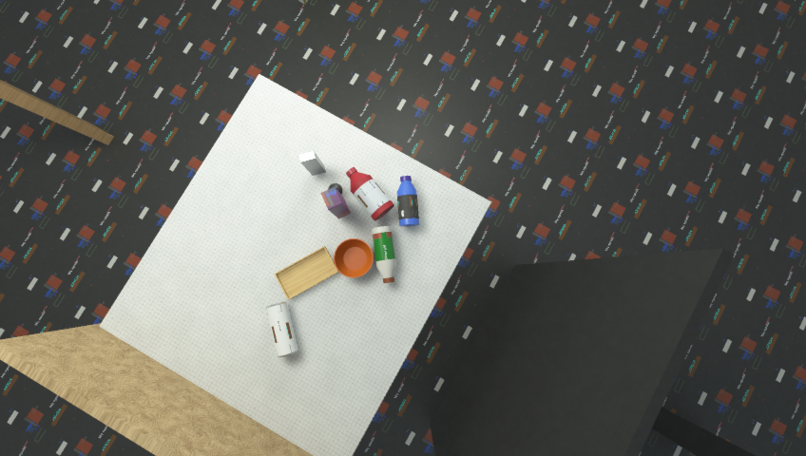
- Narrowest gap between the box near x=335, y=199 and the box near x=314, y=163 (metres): 0.090
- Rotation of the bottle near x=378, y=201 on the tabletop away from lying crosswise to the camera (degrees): 51
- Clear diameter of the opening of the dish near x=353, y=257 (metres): 0.097
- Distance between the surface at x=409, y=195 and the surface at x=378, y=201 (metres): 0.082
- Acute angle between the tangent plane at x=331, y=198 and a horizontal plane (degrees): 0
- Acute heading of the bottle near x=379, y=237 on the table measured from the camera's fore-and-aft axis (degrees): 9
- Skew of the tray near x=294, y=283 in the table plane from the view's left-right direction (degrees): 29
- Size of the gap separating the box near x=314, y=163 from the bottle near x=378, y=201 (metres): 0.061
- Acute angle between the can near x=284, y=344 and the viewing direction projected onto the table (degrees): 16
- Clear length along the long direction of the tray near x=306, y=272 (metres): 0.145
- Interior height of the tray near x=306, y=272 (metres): 0.013
